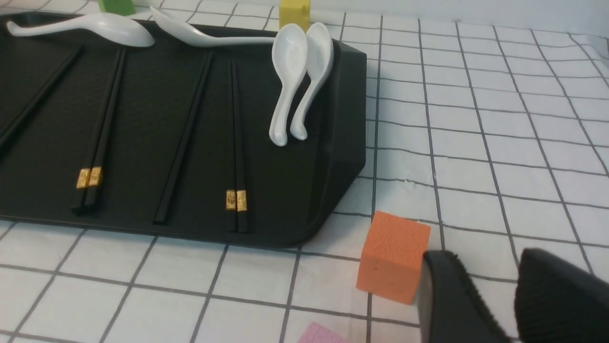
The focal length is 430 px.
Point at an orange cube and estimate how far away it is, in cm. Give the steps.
Location: (392, 255)
Opposite edges: (381, 297), (404, 218)
Apparent size = √((404 − 381)² + (297 − 218)²) = 82 px
Real size ≈ 5.0 cm
Depth = focal length × real size ÷ apparent size = 430 × 5.0 ÷ 82 = 26.2 cm
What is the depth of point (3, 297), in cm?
26.3
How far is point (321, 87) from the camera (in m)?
0.411
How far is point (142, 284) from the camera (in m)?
0.269
